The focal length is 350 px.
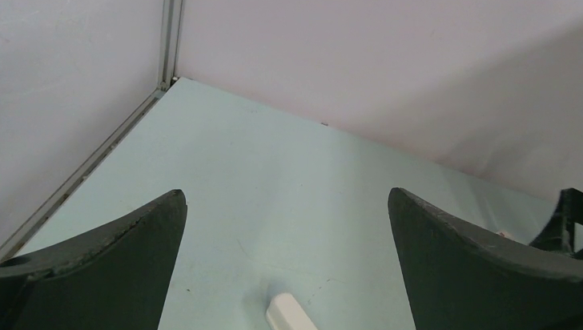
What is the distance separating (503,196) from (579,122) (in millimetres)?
216

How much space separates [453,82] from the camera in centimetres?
69.7

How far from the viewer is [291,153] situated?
66.5 cm

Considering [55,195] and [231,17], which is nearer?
[55,195]

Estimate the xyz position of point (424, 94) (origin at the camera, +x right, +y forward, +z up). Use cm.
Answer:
(28.0, 72.0, 15.0)

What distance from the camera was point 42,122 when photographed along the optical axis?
41.9 cm

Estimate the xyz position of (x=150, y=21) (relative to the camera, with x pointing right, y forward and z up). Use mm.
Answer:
(-254, 609, 259)

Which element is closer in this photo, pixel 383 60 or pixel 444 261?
pixel 444 261

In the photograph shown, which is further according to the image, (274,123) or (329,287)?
(274,123)

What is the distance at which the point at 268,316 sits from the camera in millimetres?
409

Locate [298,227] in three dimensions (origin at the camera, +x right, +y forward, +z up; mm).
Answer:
(11, 534, -95)

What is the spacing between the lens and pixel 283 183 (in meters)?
0.60

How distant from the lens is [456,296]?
3.53 inches

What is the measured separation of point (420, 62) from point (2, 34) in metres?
0.65

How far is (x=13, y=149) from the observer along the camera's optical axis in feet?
1.27

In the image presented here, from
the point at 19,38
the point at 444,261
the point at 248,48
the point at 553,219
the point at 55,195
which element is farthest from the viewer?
the point at 248,48

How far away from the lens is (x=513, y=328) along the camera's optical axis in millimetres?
68

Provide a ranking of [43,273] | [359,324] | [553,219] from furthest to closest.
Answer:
1. [553,219]
2. [359,324]
3. [43,273]

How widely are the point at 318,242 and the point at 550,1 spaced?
0.58 m

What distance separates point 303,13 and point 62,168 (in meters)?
0.48

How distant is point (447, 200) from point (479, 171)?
182mm

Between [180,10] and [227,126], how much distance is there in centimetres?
24.7

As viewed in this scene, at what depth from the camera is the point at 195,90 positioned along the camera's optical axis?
72.8cm
